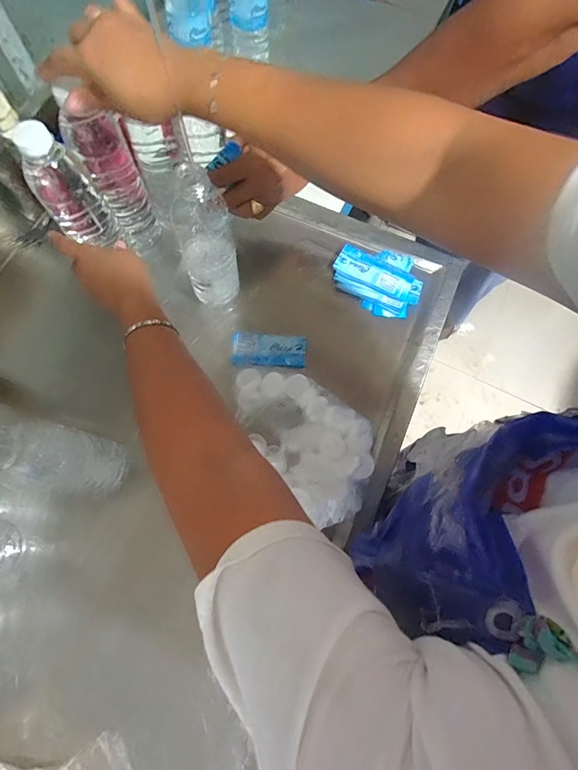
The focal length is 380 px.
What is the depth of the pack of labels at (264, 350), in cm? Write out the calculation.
Edges: (232, 348), (305, 353)
True size ≈ 10.0 cm
Apparent size = sqrt((305 - 232)^2 + (353 - 348)^2) = 73 px
Depth = focal length * true size / apparent size = 380 * 10.0 / 73 = 52.1 cm
